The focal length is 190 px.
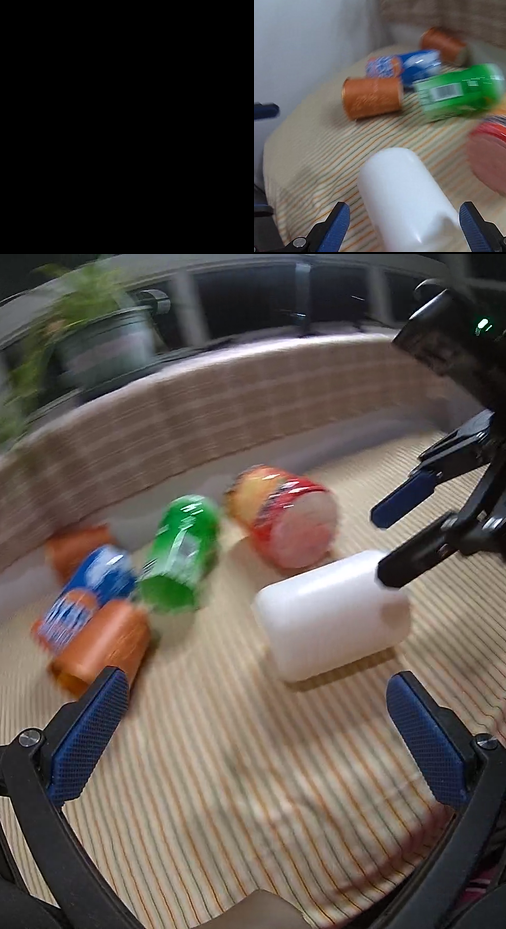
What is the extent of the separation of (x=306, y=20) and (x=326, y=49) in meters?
0.106

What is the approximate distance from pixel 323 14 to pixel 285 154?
36.1cm

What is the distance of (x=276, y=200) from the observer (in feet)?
0.891

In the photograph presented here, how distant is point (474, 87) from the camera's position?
0.700ft

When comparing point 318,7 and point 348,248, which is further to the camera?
point 318,7

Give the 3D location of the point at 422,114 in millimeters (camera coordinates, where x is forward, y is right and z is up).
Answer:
(282, 64, 18)

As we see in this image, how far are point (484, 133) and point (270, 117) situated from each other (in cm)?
21.2

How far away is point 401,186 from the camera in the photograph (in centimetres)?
14.2

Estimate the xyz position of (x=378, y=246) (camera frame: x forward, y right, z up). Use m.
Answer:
(0.174, -0.005, -0.130)

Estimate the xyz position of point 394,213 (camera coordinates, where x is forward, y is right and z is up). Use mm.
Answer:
(128, 10, -65)

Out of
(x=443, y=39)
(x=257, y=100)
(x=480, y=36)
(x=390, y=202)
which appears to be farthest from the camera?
(x=257, y=100)

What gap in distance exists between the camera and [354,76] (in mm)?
439

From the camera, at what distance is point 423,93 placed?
23.0 centimetres

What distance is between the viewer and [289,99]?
49.3cm

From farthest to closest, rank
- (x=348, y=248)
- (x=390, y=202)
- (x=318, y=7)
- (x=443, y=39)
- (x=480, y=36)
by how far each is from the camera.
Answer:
(x=318, y=7)
(x=443, y=39)
(x=480, y=36)
(x=348, y=248)
(x=390, y=202)

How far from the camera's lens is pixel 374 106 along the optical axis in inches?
11.02

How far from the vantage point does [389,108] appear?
28.2 cm

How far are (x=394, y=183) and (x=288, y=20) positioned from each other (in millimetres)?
471

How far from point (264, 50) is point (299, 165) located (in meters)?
0.322

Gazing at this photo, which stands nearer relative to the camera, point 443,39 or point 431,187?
point 431,187

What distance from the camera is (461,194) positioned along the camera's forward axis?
18.1cm

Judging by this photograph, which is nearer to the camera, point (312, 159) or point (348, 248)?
point (348, 248)

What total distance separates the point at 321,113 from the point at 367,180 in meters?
0.259
